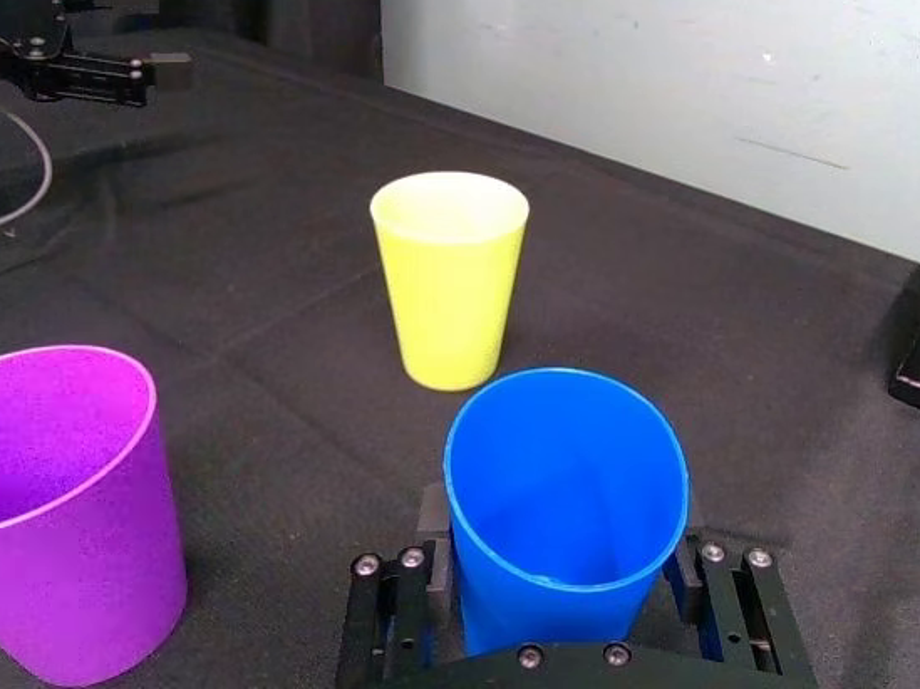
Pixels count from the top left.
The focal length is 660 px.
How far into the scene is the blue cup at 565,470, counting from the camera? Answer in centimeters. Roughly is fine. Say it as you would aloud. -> Eighteen centimetres
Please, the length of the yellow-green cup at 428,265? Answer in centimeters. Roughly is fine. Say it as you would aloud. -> Nine centimetres
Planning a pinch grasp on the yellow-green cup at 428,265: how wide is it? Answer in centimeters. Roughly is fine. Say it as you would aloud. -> Five centimetres
